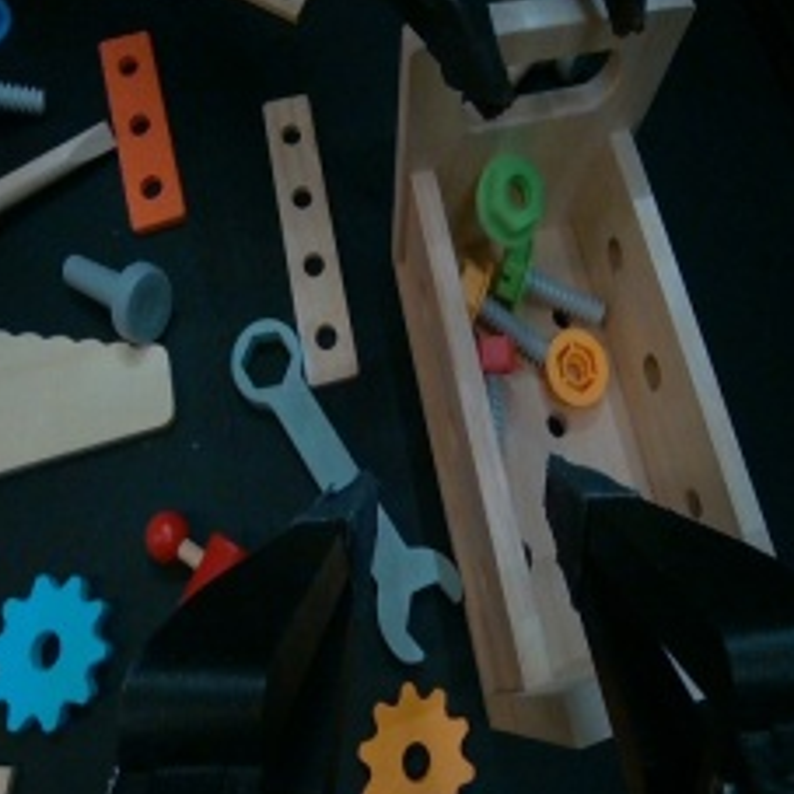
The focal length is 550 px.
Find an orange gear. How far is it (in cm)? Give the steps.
Location: (424, 760)
Endpoints: (362, 764), (470, 764)
Size in the image = 470 - 362 = 108 px
Physical size ~ 5.0 cm
Distance = focal length * physical size / size in the image = 550 * 5.0 / 108 = 25.5 cm
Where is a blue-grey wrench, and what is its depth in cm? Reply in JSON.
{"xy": [330, 459], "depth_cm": 28.7}
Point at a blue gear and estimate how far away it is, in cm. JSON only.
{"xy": [40, 648], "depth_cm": 25.4}
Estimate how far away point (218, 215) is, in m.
0.33
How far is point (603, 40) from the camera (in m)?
0.23
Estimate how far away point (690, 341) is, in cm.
25.6
